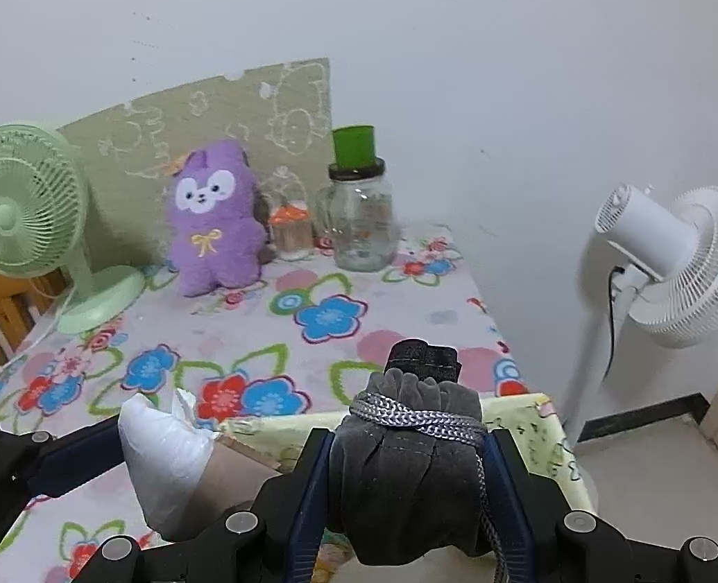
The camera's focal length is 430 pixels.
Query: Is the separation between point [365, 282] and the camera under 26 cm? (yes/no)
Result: no
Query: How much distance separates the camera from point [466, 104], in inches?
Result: 23.5 in
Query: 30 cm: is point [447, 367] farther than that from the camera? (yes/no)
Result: no
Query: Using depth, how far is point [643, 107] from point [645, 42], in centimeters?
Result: 12.3 cm
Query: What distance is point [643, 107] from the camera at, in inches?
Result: 22.8 in
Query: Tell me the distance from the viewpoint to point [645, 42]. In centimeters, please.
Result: 51.7 cm
